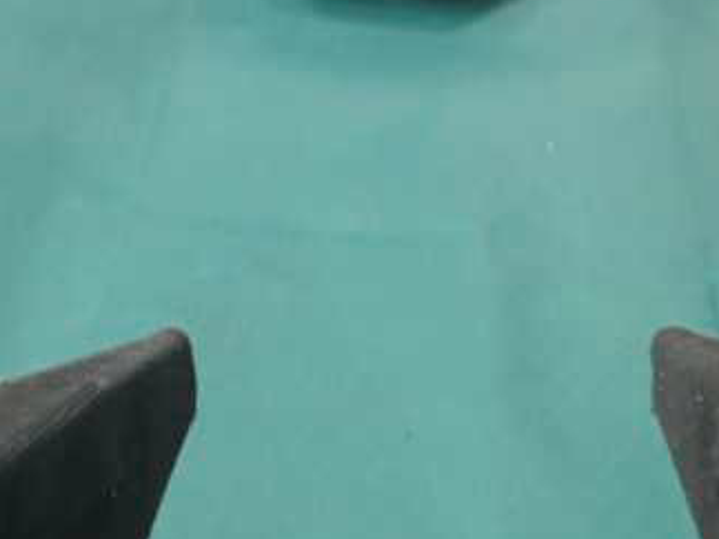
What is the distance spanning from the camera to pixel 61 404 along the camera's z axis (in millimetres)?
123

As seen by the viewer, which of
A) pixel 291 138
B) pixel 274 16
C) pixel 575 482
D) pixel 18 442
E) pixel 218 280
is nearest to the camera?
pixel 18 442

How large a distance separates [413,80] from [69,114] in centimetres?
15.2

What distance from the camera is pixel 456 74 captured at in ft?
2.163

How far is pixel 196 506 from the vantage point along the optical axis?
0.459m

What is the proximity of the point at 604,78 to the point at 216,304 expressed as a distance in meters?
0.237

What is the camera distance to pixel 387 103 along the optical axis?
639mm

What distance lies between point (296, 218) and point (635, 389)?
0.151 metres

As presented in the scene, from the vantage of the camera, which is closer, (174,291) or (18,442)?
(18,442)

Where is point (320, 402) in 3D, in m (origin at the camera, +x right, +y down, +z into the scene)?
(-0.013, 0.046, 0.500)

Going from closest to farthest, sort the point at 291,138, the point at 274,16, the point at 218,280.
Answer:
the point at 218,280, the point at 291,138, the point at 274,16

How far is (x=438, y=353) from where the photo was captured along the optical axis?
524 millimetres

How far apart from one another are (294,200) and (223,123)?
0.189ft

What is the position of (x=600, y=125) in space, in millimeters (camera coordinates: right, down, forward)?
(107, -64, 640)

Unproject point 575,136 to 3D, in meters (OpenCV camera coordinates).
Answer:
(0.095, -0.059, 0.633)

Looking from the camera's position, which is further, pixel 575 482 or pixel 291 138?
pixel 291 138

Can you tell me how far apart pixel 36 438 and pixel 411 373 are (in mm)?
404

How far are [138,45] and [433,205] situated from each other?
0.528 feet

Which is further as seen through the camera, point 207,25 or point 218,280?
point 207,25

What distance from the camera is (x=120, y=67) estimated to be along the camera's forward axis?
63.9cm

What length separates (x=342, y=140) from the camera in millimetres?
615

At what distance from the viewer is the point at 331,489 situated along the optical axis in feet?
1.547

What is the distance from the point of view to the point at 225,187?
584 millimetres
